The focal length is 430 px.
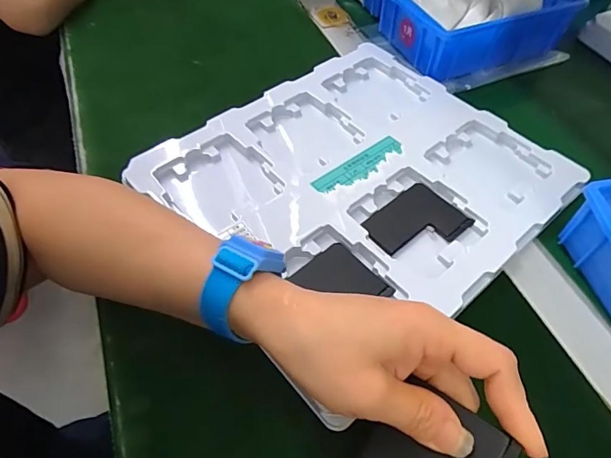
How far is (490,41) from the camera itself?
0.461 m

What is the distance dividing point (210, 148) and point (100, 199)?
13.8 centimetres

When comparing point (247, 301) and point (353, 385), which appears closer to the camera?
point (353, 385)

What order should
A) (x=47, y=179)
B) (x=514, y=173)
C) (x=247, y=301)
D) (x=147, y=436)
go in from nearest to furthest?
(x=247, y=301) → (x=147, y=436) → (x=47, y=179) → (x=514, y=173)

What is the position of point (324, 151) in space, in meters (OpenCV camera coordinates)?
(0.018, -0.073, 0.403)

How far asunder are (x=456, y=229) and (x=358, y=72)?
22.2 cm

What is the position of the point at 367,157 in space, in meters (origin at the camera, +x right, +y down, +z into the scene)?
(0.057, -0.066, 0.390)

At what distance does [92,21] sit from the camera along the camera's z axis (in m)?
0.526

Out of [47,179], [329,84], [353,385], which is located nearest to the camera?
[353,385]

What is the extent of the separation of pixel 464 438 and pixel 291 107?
340 millimetres

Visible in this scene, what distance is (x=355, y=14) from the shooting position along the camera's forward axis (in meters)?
0.587

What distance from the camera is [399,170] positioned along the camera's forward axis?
0.386 metres

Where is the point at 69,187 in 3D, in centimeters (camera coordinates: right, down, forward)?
(-15.8, -2.7, 28.4)

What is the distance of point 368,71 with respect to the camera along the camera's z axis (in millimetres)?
479

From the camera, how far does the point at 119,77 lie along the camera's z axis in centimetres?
49.3

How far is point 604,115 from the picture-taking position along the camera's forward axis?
0.454m

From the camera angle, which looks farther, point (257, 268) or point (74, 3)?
point (74, 3)

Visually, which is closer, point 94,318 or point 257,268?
point 257,268

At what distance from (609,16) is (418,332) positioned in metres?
0.552

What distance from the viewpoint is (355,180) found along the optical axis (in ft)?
1.234

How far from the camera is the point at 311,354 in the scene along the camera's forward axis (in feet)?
0.641

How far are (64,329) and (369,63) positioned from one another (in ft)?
3.140

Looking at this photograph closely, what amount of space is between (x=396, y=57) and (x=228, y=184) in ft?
0.848
